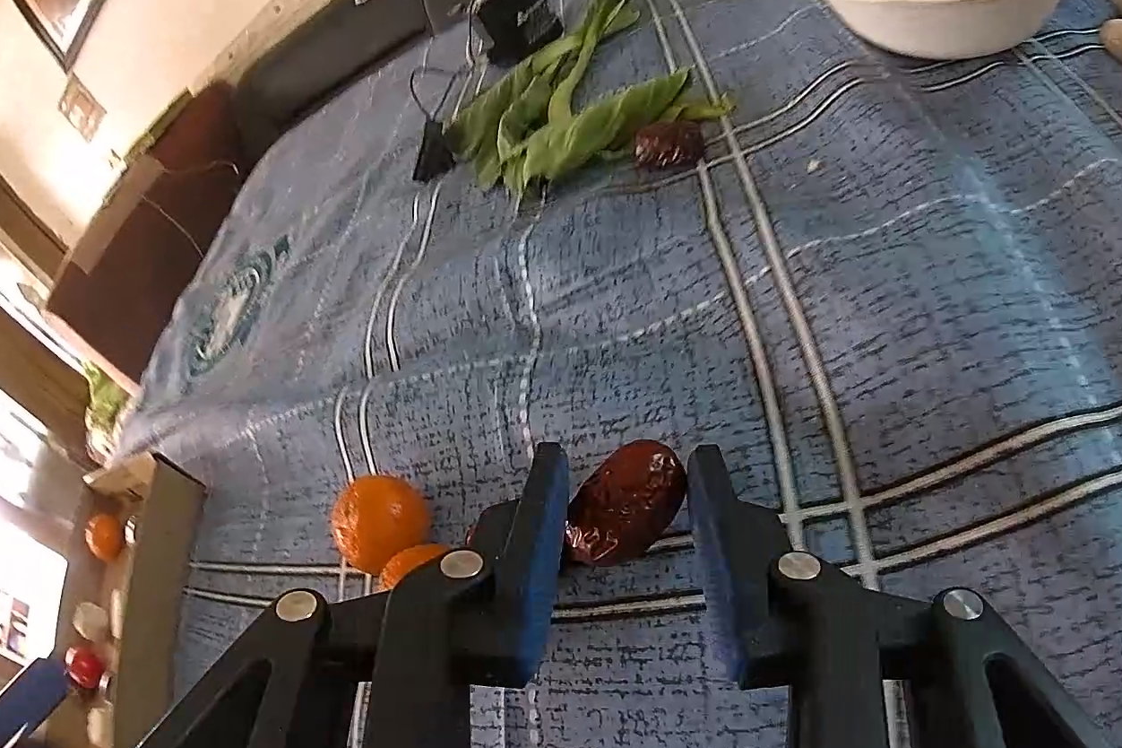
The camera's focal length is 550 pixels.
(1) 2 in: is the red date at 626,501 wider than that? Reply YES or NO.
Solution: NO
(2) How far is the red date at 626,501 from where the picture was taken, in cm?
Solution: 11.9
